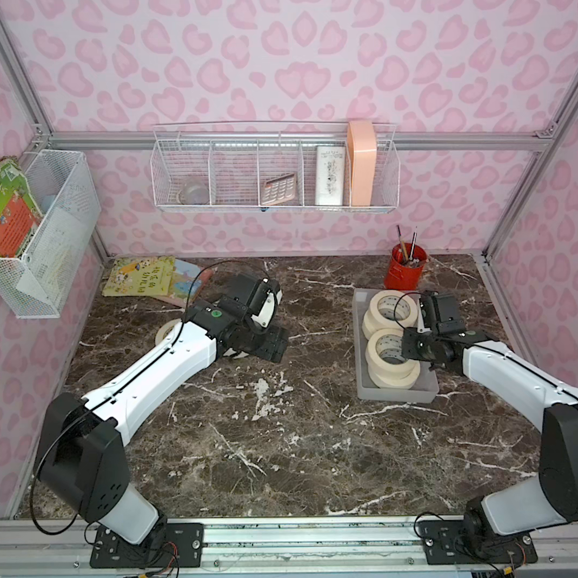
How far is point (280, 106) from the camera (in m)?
0.936
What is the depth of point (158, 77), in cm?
88.8
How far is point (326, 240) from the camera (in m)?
1.243
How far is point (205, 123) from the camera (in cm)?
95.7
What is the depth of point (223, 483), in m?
0.827
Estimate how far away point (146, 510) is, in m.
0.622
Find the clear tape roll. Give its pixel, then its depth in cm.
(195, 190), 94.6 cm
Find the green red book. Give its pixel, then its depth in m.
(1, 216), 0.733 m
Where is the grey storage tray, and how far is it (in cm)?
(426, 386), 95.2 cm
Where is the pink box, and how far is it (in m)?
(361, 135), 0.835 m
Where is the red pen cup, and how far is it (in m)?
(400, 274), 1.066 m
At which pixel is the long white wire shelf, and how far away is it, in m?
(313, 167), 0.956 m
